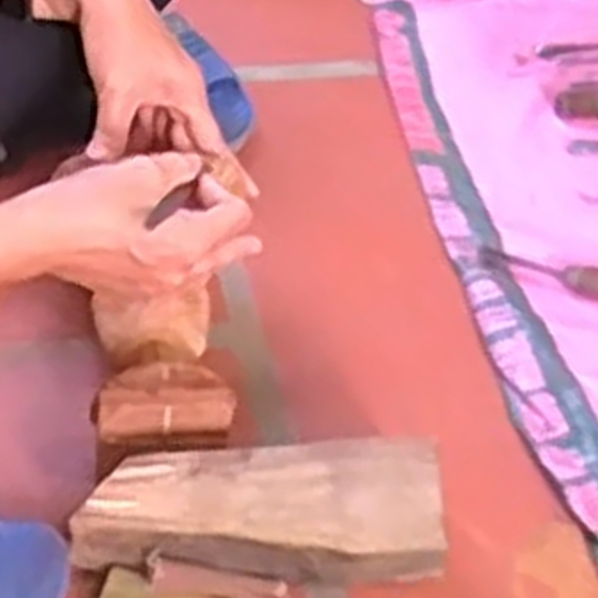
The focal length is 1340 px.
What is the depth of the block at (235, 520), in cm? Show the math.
Edges: (69, 530), (442, 505)
Real span ≈ 19.8 cm
Span in pixels = √((442 − 69)² + (530 − 505)²) = 374 px
Depth = focal length × real span / span in pixels = 1340 × 19.8 / 374 = 70.9 cm
